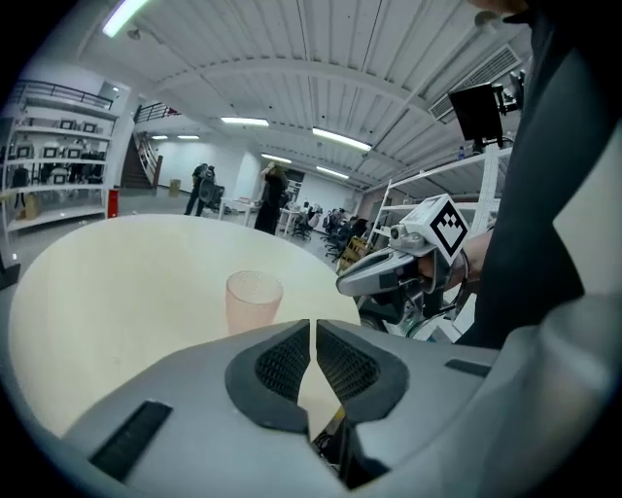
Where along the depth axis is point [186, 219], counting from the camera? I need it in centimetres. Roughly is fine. 65 centimetres
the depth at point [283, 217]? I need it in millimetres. 5077 millimetres
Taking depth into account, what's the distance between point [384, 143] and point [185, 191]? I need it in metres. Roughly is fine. 7.17 metres
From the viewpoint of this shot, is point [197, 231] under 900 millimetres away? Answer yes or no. yes
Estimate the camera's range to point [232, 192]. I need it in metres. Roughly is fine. 4.87 metres
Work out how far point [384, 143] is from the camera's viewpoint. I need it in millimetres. 2782 millimetres
